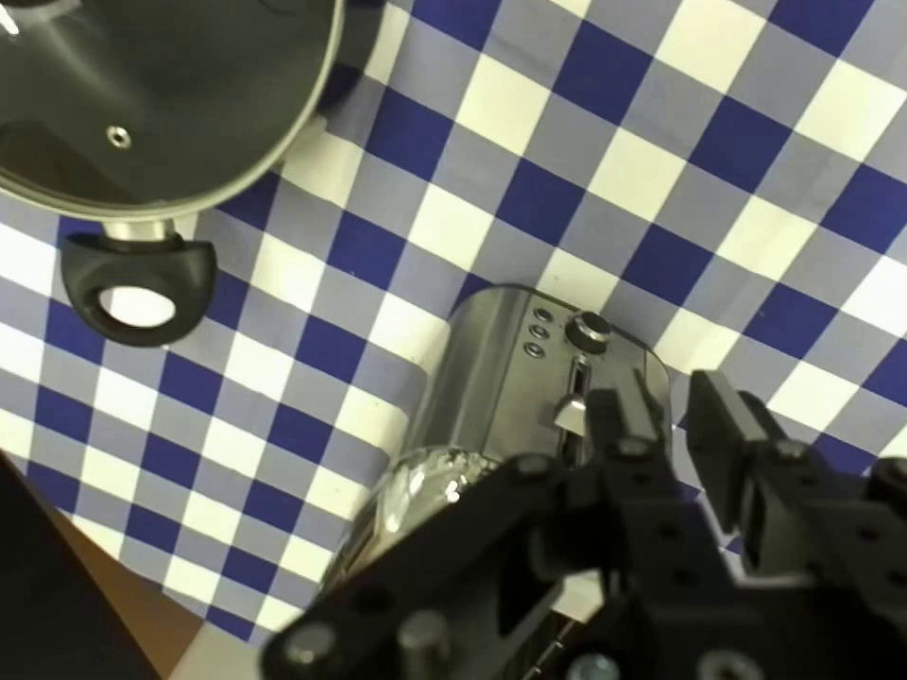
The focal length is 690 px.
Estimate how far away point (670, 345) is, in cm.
44.4
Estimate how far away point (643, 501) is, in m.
0.107
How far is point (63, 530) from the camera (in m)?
0.779
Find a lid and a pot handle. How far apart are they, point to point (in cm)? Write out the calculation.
Lid: at (124, 105), depth ≈ 40.2 cm
Pot handle: at (170, 265), depth ≈ 34.4 cm
Gap in the image plane ≈ 11.5 cm
Depth gap = 40.2 - 34.4 = 5.8 cm
Total distance = √(gap in the image plane² + depth gap²) = √(11.5² + 5.8²) = 12.9 cm
